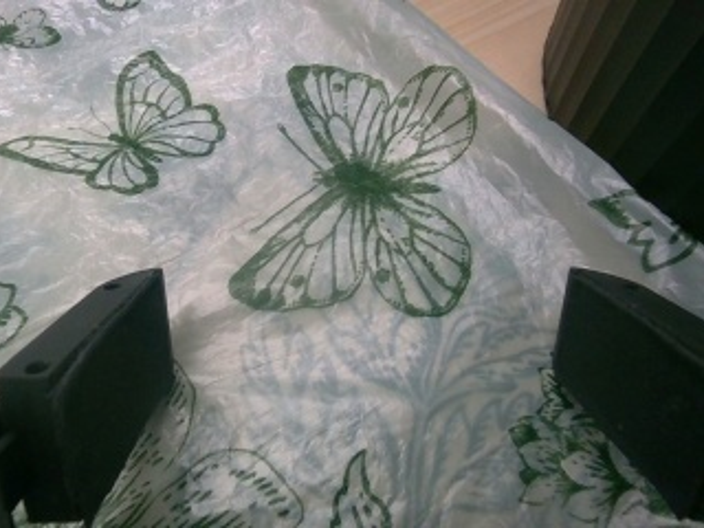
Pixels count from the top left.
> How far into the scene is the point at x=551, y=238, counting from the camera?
12.4 cm
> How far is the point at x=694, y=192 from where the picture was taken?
10.8 cm
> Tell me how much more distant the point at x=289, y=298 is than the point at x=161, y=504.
2.2 cm
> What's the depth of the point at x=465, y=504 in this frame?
9.4 cm
